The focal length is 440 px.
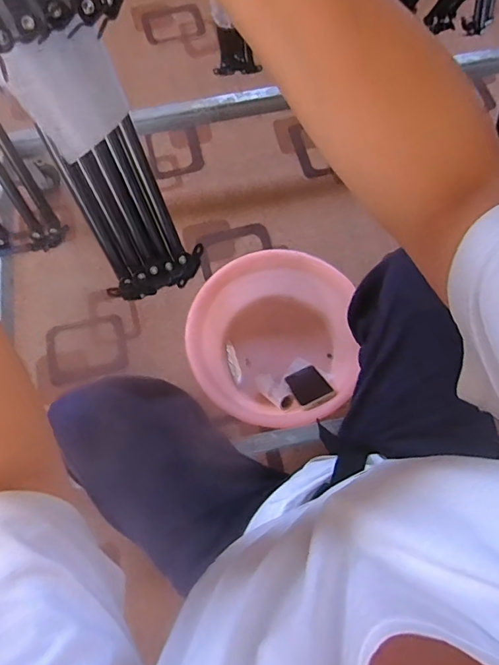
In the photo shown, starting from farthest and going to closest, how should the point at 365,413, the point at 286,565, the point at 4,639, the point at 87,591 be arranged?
the point at 365,413 > the point at 286,565 > the point at 87,591 > the point at 4,639

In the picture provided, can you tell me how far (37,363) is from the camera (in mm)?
1034

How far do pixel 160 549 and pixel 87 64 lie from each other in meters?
0.460

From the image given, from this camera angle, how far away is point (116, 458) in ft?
1.599

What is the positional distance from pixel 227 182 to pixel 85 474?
3.059 feet

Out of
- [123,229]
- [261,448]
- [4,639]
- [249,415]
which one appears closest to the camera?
[4,639]

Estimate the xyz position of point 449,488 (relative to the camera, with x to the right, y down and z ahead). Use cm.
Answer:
(10.4, 8.1, 23.0)

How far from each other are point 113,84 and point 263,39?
0.091 m

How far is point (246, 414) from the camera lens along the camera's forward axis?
32.91 inches

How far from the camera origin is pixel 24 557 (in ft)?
0.705

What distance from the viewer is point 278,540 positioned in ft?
0.915

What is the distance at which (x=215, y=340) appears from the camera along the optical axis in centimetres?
97.4

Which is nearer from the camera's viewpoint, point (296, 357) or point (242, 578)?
point (242, 578)

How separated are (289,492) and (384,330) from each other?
22.2 cm

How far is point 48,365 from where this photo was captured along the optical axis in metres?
1.036

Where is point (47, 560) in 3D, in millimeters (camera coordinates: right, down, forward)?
(-100, 112, 218)

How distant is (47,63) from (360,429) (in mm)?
507

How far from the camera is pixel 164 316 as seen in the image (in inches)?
40.95

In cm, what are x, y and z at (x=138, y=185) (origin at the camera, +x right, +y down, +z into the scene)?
(-7.2, -9.5, 28.6)

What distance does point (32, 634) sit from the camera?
0.626 feet

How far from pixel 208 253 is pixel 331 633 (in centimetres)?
98.1

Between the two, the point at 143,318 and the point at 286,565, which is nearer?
the point at 286,565

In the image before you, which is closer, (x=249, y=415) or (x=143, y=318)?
(x=249, y=415)
